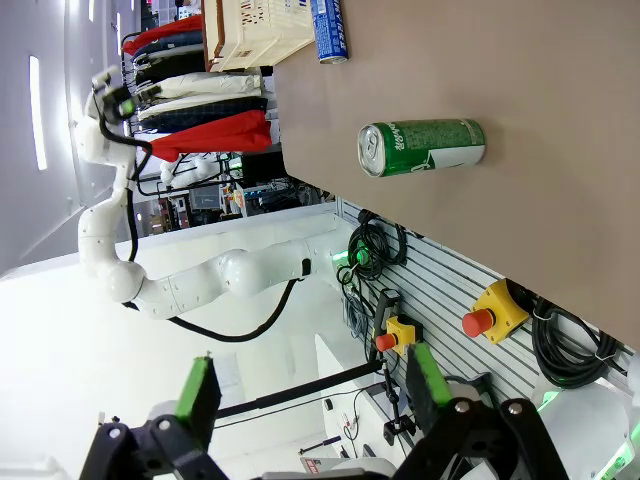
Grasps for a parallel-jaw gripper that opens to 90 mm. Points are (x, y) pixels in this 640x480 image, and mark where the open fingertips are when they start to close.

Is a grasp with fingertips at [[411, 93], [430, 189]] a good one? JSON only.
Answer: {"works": false, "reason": "misses"}

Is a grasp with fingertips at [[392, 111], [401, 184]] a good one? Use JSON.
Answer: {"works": true}

